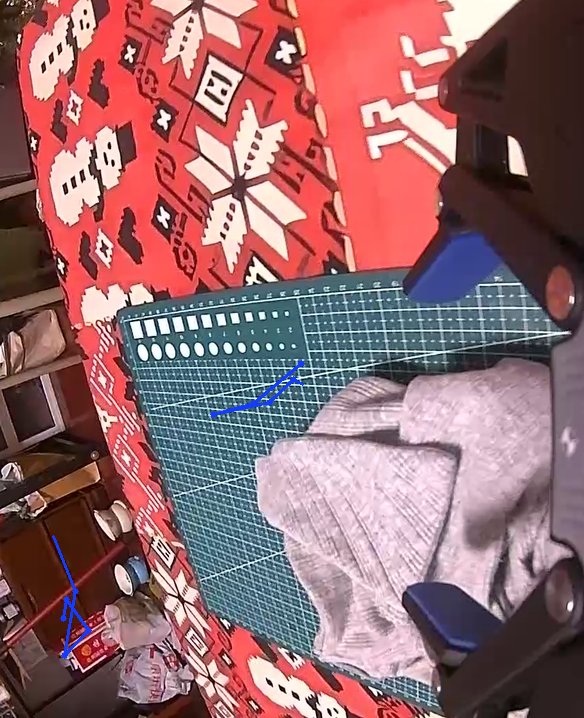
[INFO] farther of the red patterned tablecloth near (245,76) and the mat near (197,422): The mat.
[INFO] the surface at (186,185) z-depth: 30.9 cm.
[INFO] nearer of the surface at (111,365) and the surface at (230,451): The surface at (230,451).
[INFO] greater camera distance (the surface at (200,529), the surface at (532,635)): The surface at (200,529).
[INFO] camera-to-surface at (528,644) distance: 5.6 cm.
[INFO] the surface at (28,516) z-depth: 153.5 cm.
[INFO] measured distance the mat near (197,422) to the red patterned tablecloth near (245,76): 24.1 cm.
